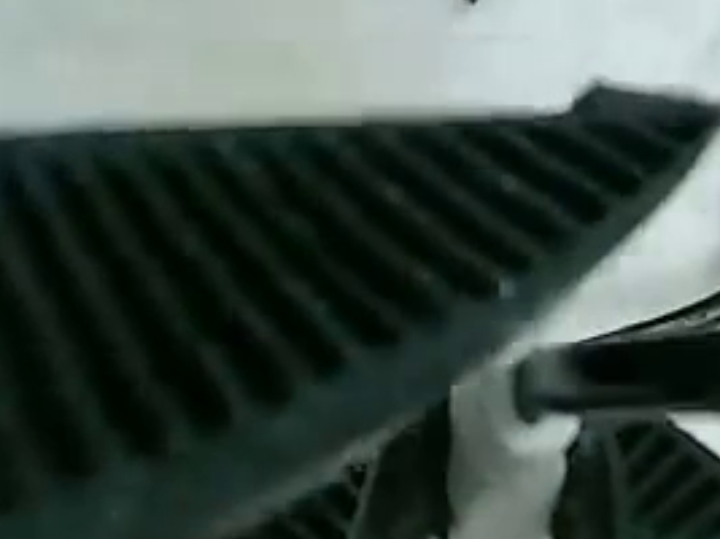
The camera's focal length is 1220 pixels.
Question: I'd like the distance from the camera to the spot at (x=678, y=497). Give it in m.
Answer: 0.110 meters, roughly.

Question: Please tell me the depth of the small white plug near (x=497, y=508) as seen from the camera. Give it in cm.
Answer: 12.4 centimeters or so.

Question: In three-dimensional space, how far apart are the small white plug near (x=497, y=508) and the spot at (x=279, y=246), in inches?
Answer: approx 2.3 inches

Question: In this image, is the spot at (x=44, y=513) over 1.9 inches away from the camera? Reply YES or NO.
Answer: YES.

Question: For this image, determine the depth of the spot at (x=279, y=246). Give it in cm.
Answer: 7.4 centimeters or so.

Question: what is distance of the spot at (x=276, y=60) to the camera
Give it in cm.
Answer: About 26.5 centimeters from the camera.

